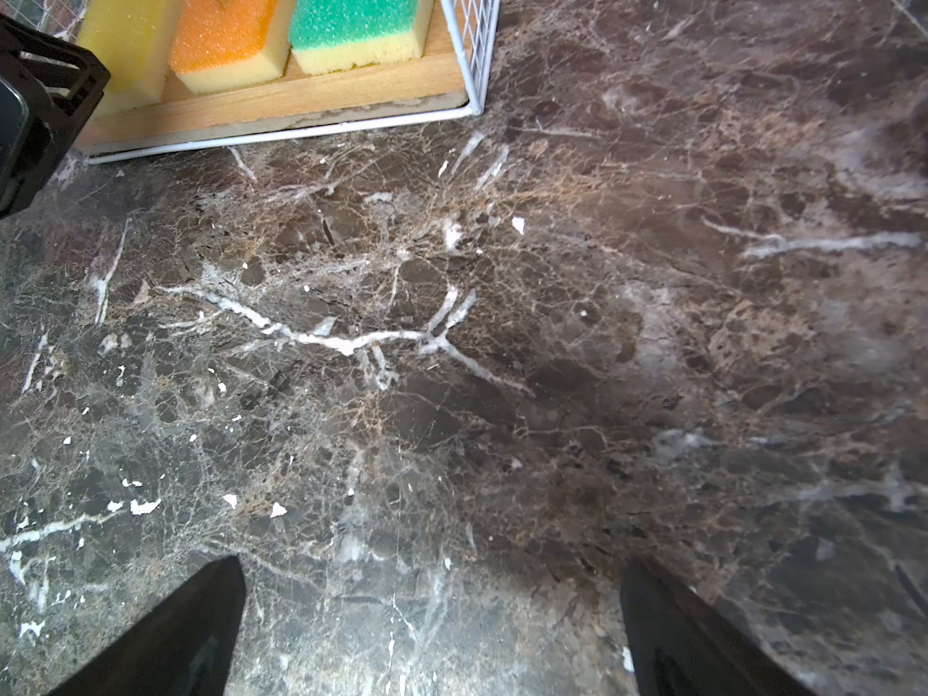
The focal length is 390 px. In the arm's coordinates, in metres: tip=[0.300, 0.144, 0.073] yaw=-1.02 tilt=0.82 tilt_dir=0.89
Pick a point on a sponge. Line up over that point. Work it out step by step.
Sponge: pixel (347, 35)
Where the gripper would land: (480, 546)
Error right in the picture ≈ -0.047 m
Error up in the picture ≈ 0.216 m
Picture right, in the arm's axes = (cos(yaw), sin(yaw)) = (cos(-1.02), sin(-1.02)) = (0.523, -0.852)
Picture up, in the arm's axes = (-sin(yaw), cos(yaw)) = (0.852, 0.523)
Move = error right · picture right + error up · picture up = -0.047 · (0.523, -0.852) + 0.216 · (0.852, 0.523) = (0.159, 0.153) m
Target = tip + move = (0.300, 0.144) + (0.159, 0.153) = (0.459, 0.297) m
Distance to move = √(0.159² + 0.153²) = 0.221 m
Lined up to begin with (within 0.02 m)? 0.221 ≥ 0.02, so no
